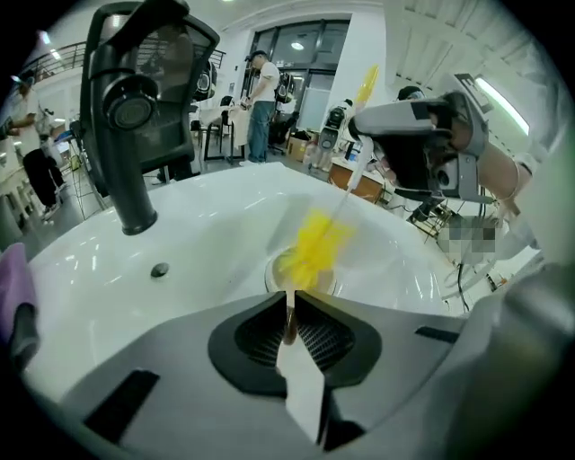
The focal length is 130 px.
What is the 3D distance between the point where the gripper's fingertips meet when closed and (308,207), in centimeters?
18.1

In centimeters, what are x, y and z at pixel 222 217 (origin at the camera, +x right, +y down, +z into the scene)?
(-8.9, -1.3, 16.9)

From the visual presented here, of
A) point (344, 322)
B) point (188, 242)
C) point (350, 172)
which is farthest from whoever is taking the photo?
point (350, 172)

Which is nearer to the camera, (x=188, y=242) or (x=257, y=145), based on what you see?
(x=188, y=242)

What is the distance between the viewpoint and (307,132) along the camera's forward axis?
3.02m

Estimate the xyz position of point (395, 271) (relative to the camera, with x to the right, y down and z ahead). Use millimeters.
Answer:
(172, 71, 180)

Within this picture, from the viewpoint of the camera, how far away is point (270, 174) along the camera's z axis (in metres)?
0.30

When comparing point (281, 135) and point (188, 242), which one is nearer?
point (188, 242)

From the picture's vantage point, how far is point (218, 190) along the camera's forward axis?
0.668 ft

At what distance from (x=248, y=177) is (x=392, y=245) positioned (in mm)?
307

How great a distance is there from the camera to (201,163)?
5.473 ft

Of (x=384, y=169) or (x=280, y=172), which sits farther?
(x=280, y=172)

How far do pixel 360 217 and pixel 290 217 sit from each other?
0.14m

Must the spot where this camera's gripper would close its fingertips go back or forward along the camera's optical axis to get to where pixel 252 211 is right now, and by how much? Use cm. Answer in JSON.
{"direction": "forward", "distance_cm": 9.9}

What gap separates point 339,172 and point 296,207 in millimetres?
866

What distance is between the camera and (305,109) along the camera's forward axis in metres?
3.25

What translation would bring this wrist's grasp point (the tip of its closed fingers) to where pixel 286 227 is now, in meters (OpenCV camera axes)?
(-0.014, -0.053, 0.142)

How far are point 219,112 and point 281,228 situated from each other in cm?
195.7

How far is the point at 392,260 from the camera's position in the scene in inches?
7.72

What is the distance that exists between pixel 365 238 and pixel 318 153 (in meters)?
2.97

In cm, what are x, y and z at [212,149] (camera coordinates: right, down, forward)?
(-140.6, -143.4, 209.2)

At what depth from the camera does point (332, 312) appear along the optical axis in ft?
0.23

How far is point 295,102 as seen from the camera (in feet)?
10.75

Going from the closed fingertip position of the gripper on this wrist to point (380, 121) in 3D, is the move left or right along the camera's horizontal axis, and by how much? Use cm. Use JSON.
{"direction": "right", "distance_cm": 7.9}

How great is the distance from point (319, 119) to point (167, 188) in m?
4.40

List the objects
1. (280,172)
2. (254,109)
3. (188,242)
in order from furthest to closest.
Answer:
(254,109), (280,172), (188,242)

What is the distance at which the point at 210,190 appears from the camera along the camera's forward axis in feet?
0.64
